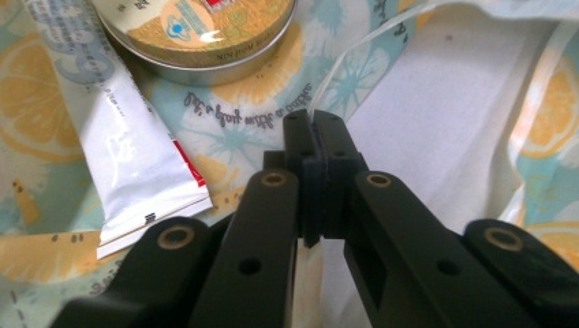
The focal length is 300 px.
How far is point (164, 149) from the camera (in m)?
0.099
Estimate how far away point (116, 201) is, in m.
0.094
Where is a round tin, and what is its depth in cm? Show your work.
Pixel: (204, 41)
Edges: (116, 42), (277, 42)
Span in the image = 277 − 116 = 161 px
Physical span ≈ 5.3 cm
Depth = focal length × physical span ÷ span in the image = 300 × 5.3 ÷ 161 = 9.9 cm
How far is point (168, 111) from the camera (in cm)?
10.7
